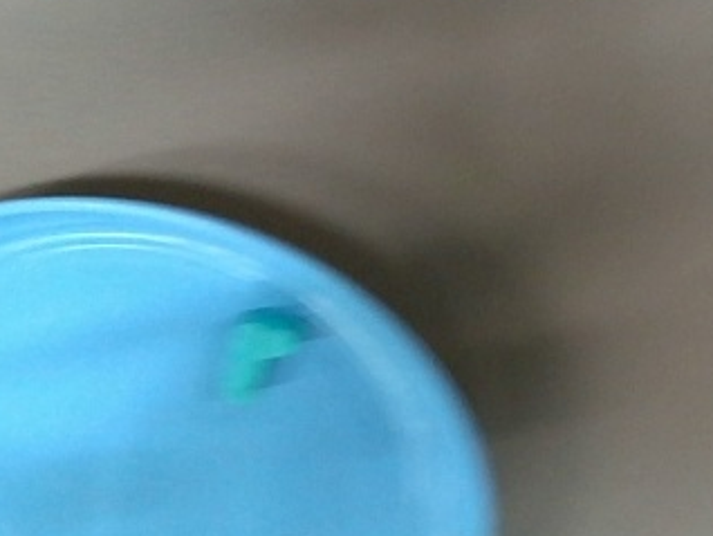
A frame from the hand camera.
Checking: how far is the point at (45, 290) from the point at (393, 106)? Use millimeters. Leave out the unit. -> 102
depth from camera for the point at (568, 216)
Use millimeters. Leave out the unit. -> 226
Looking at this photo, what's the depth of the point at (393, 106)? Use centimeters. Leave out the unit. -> 21.6
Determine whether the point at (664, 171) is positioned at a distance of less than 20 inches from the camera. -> yep
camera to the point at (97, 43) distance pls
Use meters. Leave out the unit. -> 0.213
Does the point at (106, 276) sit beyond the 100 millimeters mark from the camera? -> yep
